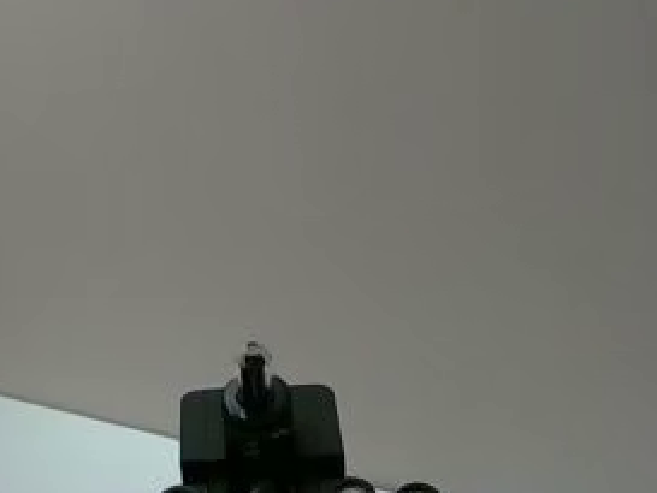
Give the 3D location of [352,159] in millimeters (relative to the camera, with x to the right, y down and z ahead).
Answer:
(11, -43, 469)

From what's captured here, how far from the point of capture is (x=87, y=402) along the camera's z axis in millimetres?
766

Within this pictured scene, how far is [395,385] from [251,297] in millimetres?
101

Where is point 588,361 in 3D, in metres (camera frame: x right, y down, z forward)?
(0.117, 0.051, 0.453)

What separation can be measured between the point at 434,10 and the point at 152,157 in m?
0.23

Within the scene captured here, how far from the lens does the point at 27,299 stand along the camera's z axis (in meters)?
0.74

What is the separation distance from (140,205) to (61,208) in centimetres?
8.4

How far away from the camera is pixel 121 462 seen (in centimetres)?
71.0

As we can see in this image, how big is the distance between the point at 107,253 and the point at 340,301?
19.5 centimetres

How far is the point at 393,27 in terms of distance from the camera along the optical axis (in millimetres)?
413

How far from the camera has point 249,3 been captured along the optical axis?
453mm

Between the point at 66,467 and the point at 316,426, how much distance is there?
60.9cm

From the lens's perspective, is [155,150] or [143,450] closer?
[155,150]

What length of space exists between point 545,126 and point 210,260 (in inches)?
9.86

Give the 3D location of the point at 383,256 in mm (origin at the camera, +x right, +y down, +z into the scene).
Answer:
(27, 4, 493)

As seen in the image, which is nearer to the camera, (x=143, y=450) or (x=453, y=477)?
(x=453, y=477)

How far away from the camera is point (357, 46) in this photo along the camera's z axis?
1.411 ft

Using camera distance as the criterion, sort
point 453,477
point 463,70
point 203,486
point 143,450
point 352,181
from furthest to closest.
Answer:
point 143,450 → point 453,477 → point 352,181 → point 463,70 → point 203,486

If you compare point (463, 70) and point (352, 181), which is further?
point (352, 181)

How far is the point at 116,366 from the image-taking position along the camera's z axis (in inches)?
28.02

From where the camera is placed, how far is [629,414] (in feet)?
1.50

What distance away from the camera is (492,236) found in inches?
17.56

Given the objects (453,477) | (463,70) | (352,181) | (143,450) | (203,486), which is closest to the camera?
(203,486)
